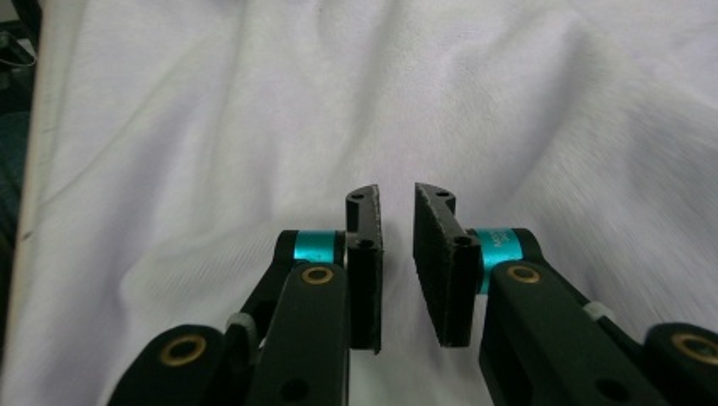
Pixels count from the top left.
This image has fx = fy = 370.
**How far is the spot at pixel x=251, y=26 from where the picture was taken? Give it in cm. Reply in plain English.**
It's about 20.3cm away.

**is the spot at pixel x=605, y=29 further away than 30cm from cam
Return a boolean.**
false

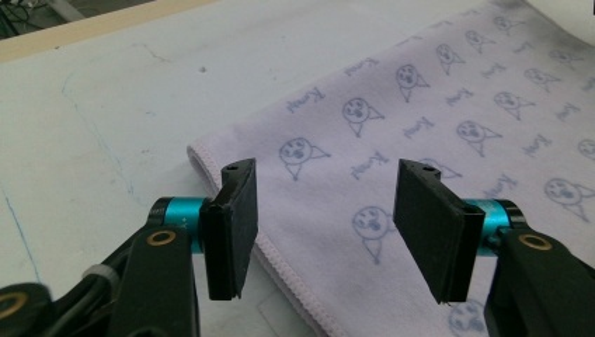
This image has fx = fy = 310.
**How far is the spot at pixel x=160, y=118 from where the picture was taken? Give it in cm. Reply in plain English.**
It's about 21.0cm away.

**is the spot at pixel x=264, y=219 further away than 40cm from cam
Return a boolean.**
false

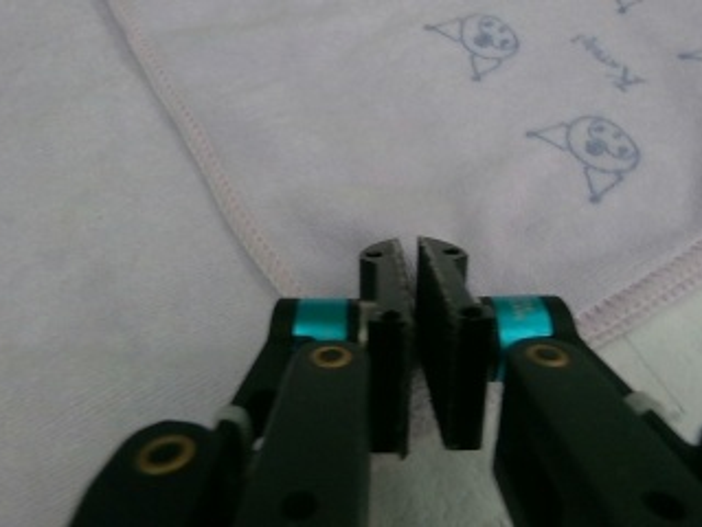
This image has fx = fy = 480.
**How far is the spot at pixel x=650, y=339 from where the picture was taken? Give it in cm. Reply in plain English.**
It's about 11.1cm away.

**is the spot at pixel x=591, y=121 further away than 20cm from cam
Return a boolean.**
false

